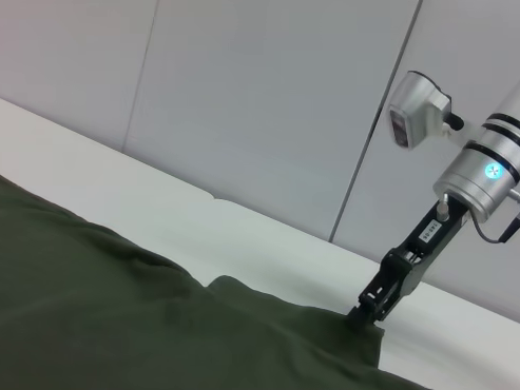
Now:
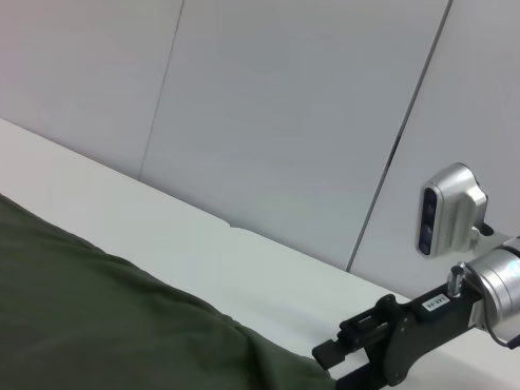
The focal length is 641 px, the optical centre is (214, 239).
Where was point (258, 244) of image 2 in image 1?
[242, 215]
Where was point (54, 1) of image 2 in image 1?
out of view
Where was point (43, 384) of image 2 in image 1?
[22, 344]
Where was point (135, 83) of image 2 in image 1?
[118, 54]
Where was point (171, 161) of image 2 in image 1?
[154, 134]
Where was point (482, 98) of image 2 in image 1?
[463, 67]
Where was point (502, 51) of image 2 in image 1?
[483, 20]
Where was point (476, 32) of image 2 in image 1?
[457, 0]
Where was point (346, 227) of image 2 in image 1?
[328, 198]
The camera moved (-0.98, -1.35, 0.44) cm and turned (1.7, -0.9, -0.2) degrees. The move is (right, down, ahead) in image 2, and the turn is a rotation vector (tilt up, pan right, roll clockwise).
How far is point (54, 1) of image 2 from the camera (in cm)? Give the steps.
Match in image 1: out of view, so can't triangulate
Estimated depth ~ 103.8 cm
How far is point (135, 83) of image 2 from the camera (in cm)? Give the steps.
Match in image 1: (118, 54)
Lens distortion: small
Without the rotation = (118, 54) rotated by (-1.7, 0.9, 0.2) degrees = (130, 75)
Parallax in y = 75 - 83 = -8 px, too small to triangulate
Estimated depth ~ 100.3 cm
